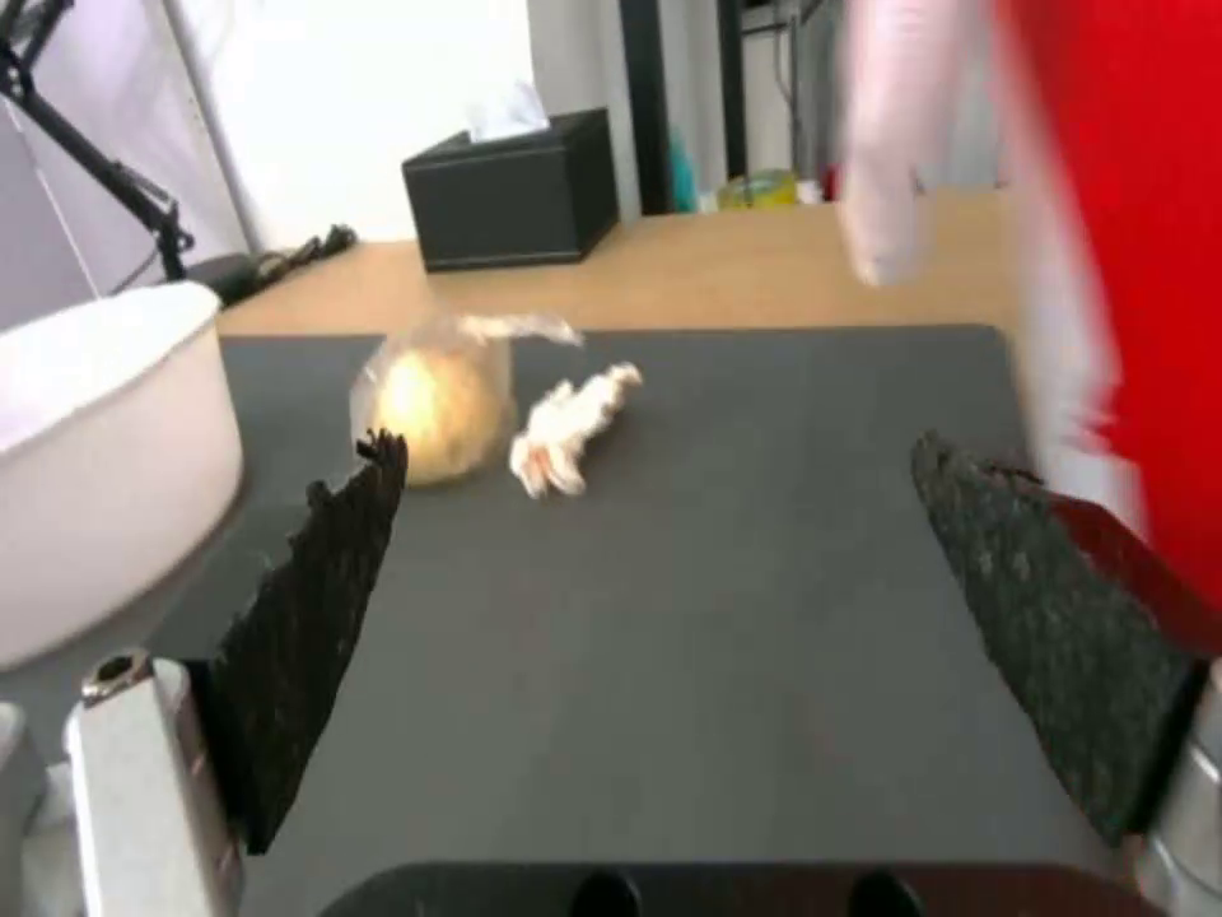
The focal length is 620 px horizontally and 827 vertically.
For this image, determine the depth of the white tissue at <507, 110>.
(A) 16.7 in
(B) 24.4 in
(B) 24.4 in
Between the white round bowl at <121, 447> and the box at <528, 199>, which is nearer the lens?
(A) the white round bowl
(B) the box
(A) the white round bowl
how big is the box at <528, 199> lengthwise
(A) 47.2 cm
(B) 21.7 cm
(B) 21.7 cm
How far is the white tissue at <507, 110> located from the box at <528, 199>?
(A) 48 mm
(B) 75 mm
(B) 75 mm
